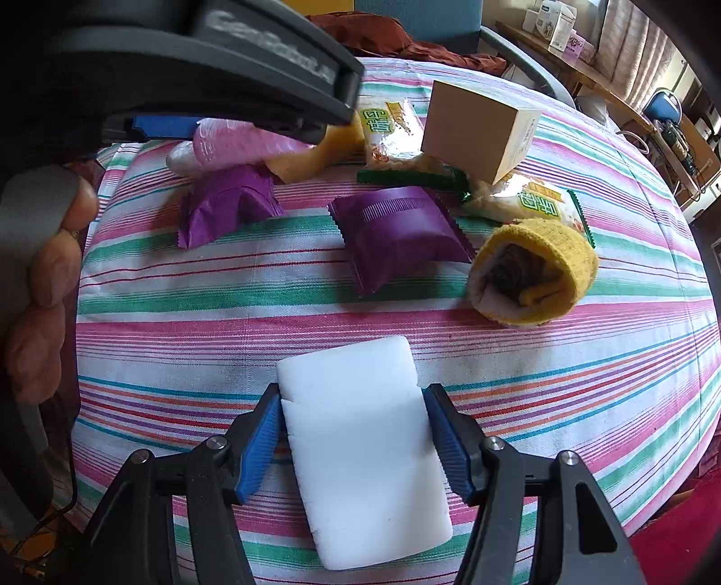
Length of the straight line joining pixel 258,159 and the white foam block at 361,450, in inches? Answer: About 6.3 inches.
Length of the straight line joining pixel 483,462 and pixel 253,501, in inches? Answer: About 5.0 inches.
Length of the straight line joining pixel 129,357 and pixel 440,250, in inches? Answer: About 8.5 inches.
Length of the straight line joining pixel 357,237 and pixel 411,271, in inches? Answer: About 1.6 inches.
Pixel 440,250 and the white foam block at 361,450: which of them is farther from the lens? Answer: My answer is pixel 440,250.
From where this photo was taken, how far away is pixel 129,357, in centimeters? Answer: It's 14.4 centimeters away.
